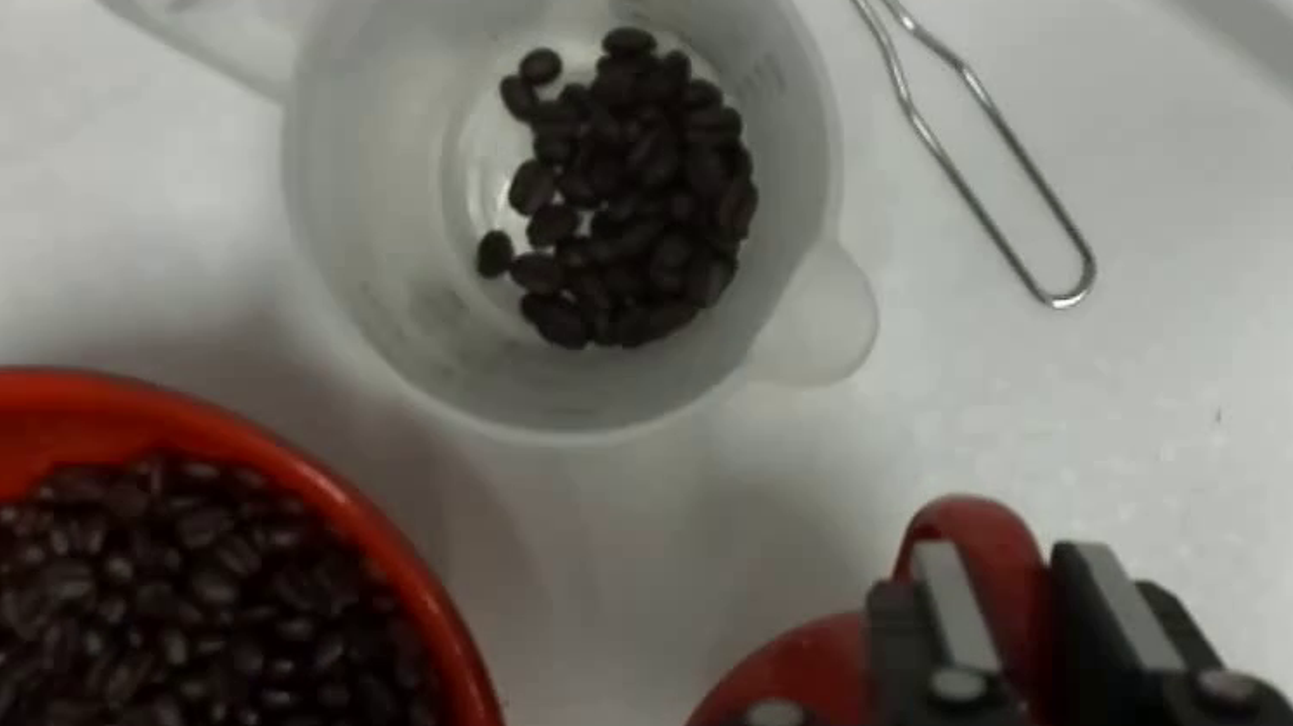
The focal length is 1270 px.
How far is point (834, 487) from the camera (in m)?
0.289
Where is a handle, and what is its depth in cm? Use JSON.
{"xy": [817, 338], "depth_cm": 28.1}
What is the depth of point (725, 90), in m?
0.267
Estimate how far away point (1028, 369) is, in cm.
28.5
